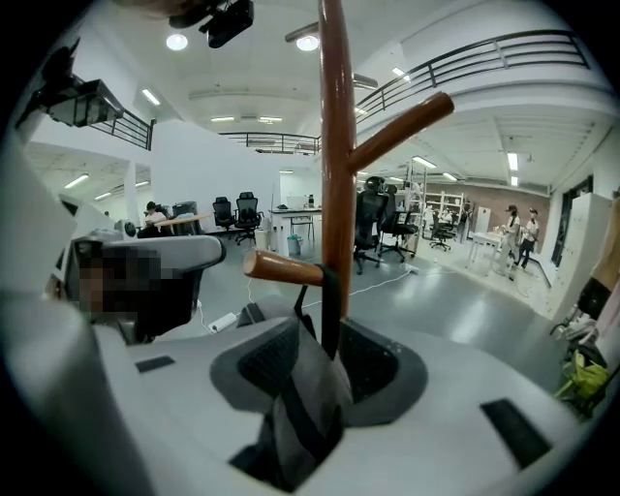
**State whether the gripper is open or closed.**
The gripper's state isn't clear, because its jaws can't be made out with certainty in this view.

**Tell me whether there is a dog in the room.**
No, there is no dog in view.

**Guess how far pixel [212, 304] is from the lens. Measure in metres.**
Somewhere near 1.25 metres.

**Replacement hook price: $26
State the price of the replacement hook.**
26 dollars

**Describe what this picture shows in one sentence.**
A fisheye view of a bright, white-walled office or workshop with a brown wooden post with pegs in the foreground, black office chairs and desks behind it, and a few people in the background.

